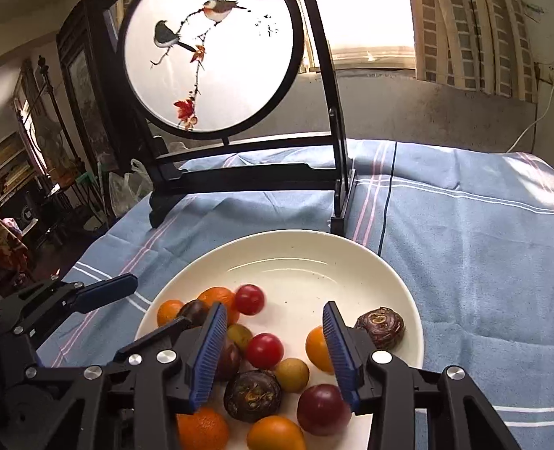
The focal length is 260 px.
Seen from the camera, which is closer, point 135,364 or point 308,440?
point 135,364

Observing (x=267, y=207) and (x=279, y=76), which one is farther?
(x=267, y=207)

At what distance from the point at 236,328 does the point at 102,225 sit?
2.23 metres

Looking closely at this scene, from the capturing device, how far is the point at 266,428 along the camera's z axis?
0.411 feet

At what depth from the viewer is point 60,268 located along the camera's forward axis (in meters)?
1.90

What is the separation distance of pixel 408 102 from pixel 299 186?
0.74 m

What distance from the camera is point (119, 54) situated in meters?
0.30

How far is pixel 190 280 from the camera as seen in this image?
273 millimetres

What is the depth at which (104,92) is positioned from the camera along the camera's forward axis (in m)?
1.08

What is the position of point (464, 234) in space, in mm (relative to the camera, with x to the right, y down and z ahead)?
(235, 8, 262)

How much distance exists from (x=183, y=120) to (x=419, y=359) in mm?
424

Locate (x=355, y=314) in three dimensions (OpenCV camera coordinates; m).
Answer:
(0.072, 0.081, 0.216)

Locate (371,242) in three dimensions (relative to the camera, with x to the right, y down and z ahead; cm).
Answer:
(11.3, 2.0, 29.6)

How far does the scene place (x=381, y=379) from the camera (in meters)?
0.07

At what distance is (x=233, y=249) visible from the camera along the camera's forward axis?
293mm

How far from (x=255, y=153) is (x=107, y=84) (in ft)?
4.02

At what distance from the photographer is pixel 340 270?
0.830ft

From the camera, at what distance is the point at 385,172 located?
1.343 feet

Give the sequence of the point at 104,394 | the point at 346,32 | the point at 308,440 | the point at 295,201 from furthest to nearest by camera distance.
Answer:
the point at 346,32 → the point at 295,201 → the point at 308,440 → the point at 104,394

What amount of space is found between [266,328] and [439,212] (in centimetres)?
27.1

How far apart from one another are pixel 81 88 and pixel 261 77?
5.462ft

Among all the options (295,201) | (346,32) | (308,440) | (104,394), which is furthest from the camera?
(346,32)
